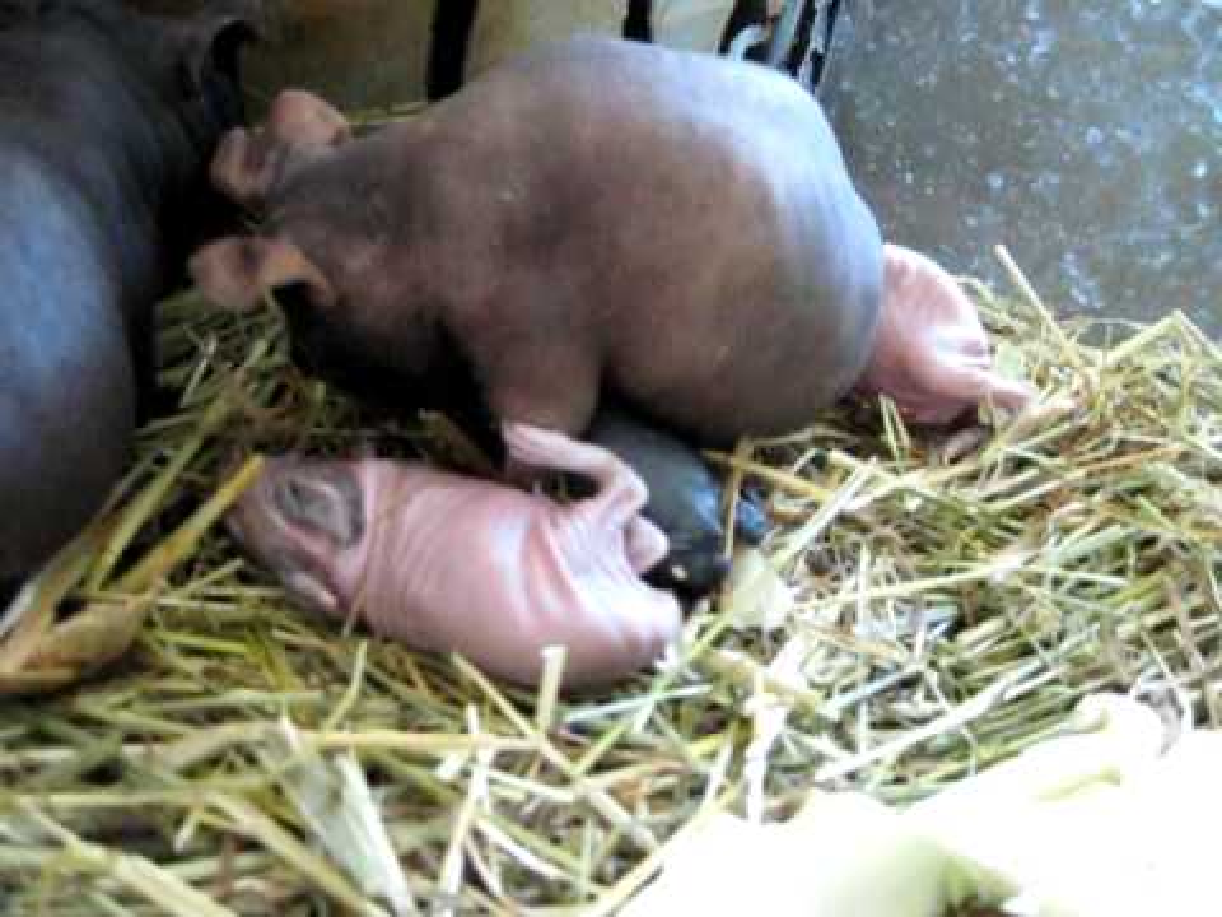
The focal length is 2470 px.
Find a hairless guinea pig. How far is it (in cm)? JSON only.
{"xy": [589, 245], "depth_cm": 38.6}
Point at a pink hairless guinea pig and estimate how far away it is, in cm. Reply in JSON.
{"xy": [474, 556], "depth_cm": 36.1}
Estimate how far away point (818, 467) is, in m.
0.42
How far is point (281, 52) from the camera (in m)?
0.46
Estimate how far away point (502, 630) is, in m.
0.36
